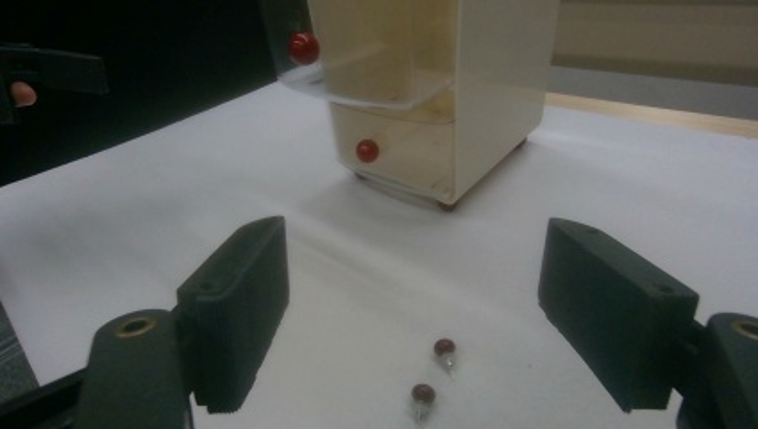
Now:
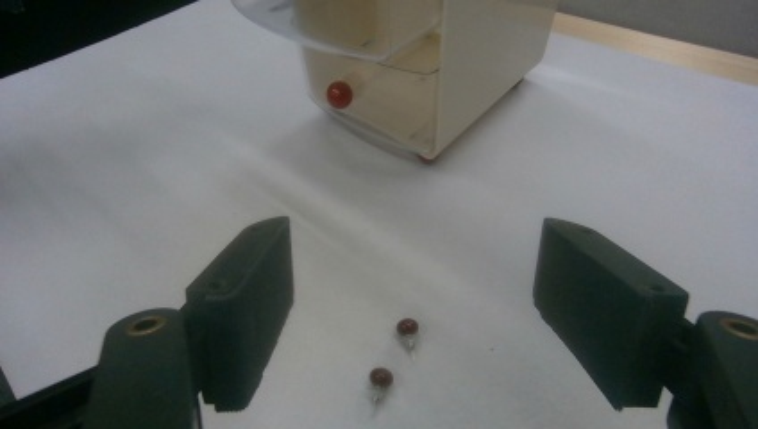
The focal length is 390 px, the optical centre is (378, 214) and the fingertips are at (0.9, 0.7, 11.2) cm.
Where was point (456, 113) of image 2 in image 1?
[471, 162]
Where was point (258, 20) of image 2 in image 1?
[298, 88]
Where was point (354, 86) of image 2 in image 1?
[381, 145]
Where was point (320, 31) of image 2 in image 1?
[351, 90]
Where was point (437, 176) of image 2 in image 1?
[457, 221]
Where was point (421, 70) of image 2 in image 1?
[438, 122]
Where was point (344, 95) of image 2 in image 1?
[371, 151]
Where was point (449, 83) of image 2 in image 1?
[464, 133]
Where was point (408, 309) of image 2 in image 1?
[442, 333]
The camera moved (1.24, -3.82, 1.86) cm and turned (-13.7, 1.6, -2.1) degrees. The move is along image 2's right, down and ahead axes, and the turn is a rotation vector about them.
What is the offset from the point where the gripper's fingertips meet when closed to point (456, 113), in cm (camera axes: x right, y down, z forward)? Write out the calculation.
In image 1: (471, 162)
Lens distortion: small
With the camera's turn undone = (471, 162) rotated by (13.7, -1.6, 2.1) degrees = (469, 66)
Shift in y = 66 - 113 = -47 px
Pixels from centre = 66 - 214 = -148 px
Depth = (focal length * move down - pixels from centre * move ahead) / shift = (390 * (-3.82) - (-148) * 1.86) / (-47) = (-1489.8 - (-275.28)) / (-47) = -1214.52 / (-47) = 25.8 cm
Right of the camera = (x - centre x) * depth / focal length = (456 - 378) * 25.8 / 390 = 5.2 cm
Down from the camera = (y - centre y) * depth / focal length = (113 - 214) * 25.8 / 390 = -6.7 cm
From the fingertips = (right, down, depth) - fingertips = (5.2, -6.7, 25.8) - (0.9, 0.7, 11.2) = (4.3, -7.4, 14.6) cm
Between the fingers? no
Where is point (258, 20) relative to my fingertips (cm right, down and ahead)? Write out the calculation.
In image 1: (298, 88)
Lens distortion: small
With the camera's turn undone = (298, 88) rotated by (13.7, -1.6, 2.1) degrees = (283, -31)
Shift in y = -31 - 20 = -51 px
Pixels from centre = -31 - 214 = -245 px
Depth = (focal length * move down - pixels from centre * move ahead) / shift = (390 * (-3.82) - (-245) * 1.86) / (-51) = (-1489.8 - (-455.7)) / (-51) = -1034.1 / (-51) = 20.3 cm
Right of the camera = (x - centre x) * depth / focal length = (258 - 378) * 20.3 / 390 = -6.2 cm
Down from the camera = (y - centre y) * depth / focal length = (20 - 214) * 20.3 / 390 = -10.1 cm
From the fingertips = (right, down, depth) - fingertips = (-6.2, -10.1, 20.3) - (0.9, 0.7, 11.2) = (-7.1, -10.8, 9.1) cm
Between the fingers? no
